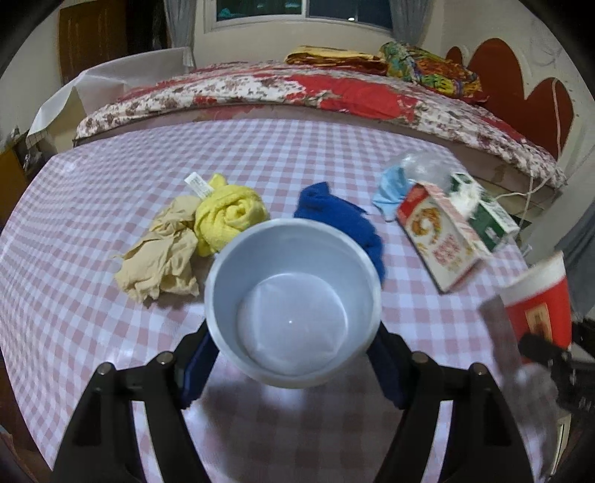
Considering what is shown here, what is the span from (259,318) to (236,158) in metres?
0.292

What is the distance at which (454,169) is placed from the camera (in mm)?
341

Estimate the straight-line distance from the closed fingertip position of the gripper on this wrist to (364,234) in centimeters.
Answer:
8.7

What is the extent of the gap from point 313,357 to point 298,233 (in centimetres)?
6.5

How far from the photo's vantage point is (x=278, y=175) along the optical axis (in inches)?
11.76

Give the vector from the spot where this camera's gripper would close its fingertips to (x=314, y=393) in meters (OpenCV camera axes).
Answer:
(0.016, 0.061, 0.003)

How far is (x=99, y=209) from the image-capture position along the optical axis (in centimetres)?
25.7

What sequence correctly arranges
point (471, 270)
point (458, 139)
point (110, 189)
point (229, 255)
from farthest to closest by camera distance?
point (458, 139)
point (110, 189)
point (471, 270)
point (229, 255)

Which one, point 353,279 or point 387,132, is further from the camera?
point 387,132

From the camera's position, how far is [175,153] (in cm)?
35.3

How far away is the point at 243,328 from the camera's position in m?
0.114

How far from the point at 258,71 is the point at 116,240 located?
69.8cm

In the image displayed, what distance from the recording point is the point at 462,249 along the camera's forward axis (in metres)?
0.153

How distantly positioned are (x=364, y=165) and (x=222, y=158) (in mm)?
227

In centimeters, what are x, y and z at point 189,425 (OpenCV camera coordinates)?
(-7.0, 11.9, 11.1)

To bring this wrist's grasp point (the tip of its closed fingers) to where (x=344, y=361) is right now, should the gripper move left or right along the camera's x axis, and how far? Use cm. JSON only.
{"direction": "right", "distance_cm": 2.1}

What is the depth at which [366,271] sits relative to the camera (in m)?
0.102

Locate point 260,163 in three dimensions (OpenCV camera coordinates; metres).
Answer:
(-0.046, -0.134, 0.321)

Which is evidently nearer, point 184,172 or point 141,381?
point 141,381

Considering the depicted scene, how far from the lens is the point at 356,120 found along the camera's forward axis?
0.446 meters

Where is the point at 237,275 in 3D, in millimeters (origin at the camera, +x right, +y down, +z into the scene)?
(-28, 11, 114)

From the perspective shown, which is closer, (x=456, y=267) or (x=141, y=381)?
(x=141, y=381)

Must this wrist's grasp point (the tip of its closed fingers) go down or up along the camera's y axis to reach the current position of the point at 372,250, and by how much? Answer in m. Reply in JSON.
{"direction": "up", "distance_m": 0.037}

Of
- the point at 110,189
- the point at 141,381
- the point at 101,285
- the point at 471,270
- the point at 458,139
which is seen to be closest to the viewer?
the point at 141,381

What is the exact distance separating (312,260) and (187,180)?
0.525ft

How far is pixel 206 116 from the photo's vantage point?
0.467 meters

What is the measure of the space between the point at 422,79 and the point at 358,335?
1.447 m
